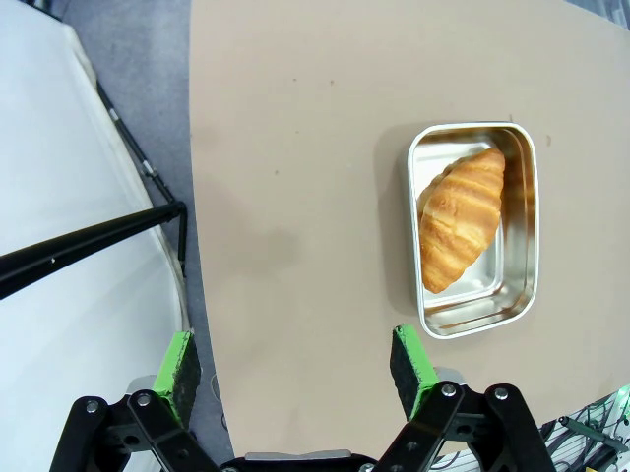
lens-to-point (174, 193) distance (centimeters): 110
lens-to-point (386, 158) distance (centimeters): 32
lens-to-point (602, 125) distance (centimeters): 32
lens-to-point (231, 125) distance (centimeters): 31
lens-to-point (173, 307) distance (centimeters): 102
